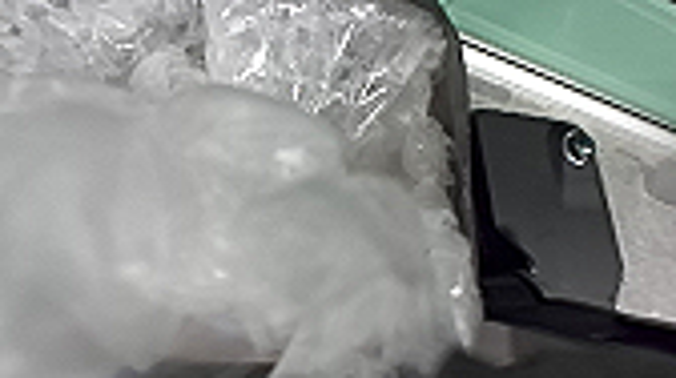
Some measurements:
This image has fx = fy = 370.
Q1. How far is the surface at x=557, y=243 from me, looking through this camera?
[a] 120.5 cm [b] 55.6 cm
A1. b

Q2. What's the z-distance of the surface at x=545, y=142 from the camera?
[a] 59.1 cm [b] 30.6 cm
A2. a

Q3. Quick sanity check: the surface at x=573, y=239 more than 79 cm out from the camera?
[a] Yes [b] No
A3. b

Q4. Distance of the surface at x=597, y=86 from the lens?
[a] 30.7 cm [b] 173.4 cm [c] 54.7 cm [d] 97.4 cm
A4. d

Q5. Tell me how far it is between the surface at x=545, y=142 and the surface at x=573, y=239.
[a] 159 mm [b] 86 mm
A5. a

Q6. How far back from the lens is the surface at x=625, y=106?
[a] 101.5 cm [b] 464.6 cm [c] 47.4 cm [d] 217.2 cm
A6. a

